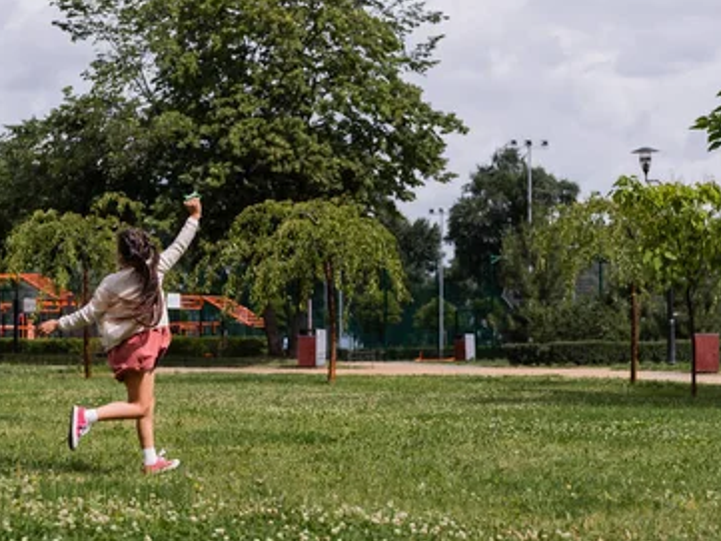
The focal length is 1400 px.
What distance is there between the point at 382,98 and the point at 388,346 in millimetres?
17126

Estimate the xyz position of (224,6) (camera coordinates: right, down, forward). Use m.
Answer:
(-4.14, -8.03, 42.31)

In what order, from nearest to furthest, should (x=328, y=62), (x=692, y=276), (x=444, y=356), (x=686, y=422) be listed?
(x=686, y=422), (x=692, y=276), (x=328, y=62), (x=444, y=356)

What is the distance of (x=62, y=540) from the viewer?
276 inches

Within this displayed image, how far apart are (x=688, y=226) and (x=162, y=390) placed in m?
9.03

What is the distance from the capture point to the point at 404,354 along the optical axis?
5578cm

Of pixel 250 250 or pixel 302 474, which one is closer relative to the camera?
pixel 302 474

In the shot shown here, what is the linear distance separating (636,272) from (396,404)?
303 inches

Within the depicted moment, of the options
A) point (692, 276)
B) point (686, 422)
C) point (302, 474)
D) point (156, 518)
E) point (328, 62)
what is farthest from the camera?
point (328, 62)

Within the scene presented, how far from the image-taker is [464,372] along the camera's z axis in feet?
115

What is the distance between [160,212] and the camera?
4138 cm

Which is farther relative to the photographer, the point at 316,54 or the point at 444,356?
the point at 444,356

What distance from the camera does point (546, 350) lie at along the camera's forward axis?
4322 centimetres

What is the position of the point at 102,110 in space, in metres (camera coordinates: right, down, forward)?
(-8.07, -5.01, 43.42)

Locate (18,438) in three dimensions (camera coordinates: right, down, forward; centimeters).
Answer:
(-305, 150, 1237)

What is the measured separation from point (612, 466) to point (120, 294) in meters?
4.06

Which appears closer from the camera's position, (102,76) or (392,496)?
(392,496)

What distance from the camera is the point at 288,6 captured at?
42976mm

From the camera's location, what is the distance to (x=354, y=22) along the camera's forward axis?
140ft

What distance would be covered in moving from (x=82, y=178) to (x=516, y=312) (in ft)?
54.3

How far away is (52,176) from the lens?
43848mm

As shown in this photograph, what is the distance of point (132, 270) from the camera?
9.96m

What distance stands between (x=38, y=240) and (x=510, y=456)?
19923 millimetres
